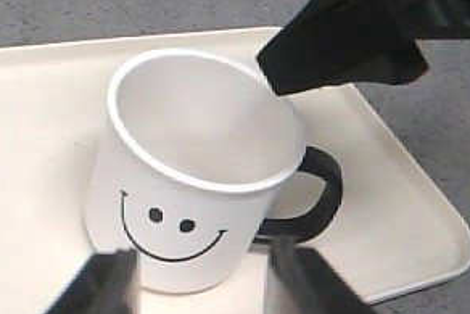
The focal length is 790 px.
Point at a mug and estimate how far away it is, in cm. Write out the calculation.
Position in the image: (200, 145)
Opposite edges: (196, 290), (240, 64)
Span in the image = √((240 - 196)² + (290 - 64)²) = 230 px
Actual span ≈ 11.1 cm
Distance from the camera = focal length × actual span / span in the image = 790 × 11.1 / 230 = 38.1 cm
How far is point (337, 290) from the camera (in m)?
0.100
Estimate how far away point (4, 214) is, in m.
0.386
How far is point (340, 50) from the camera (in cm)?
28.8
